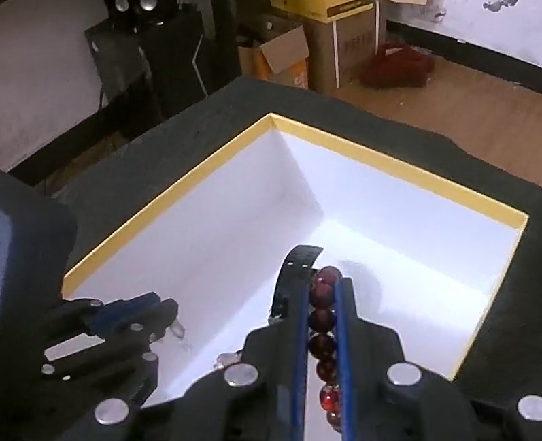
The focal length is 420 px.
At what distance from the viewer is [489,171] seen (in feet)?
1.435

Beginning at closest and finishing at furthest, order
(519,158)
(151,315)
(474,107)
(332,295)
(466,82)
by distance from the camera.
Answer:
(332,295) → (151,315) → (519,158) → (474,107) → (466,82)

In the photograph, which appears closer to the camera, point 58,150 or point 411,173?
point 411,173

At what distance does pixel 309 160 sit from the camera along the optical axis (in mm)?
375

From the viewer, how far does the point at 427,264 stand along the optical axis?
35.5 cm

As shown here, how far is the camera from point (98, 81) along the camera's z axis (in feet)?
4.267

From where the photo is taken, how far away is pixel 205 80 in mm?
1176

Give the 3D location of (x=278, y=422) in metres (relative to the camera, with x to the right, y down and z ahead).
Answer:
(0.001, 0.040, 0.076)

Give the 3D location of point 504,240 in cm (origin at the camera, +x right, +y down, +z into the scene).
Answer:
(16.9, 1.7, 27.0)

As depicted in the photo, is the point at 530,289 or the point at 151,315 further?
the point at 530,289

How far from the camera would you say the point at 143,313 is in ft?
0.779

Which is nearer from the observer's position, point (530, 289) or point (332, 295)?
point (332, 295)

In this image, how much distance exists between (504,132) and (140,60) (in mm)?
1126

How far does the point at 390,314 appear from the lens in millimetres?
334

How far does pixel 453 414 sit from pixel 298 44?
1291 mm

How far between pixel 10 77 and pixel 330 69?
107.7 centimetres

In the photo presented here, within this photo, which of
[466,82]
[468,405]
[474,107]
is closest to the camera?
[468,405]

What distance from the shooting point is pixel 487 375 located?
28.3cm

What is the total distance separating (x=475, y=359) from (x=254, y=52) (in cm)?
106.9

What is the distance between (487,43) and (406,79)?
38.6cm

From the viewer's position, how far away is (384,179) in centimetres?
32.4

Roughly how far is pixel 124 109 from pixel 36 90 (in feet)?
1.039

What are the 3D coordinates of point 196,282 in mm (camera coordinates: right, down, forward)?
(-70, 58, 386)
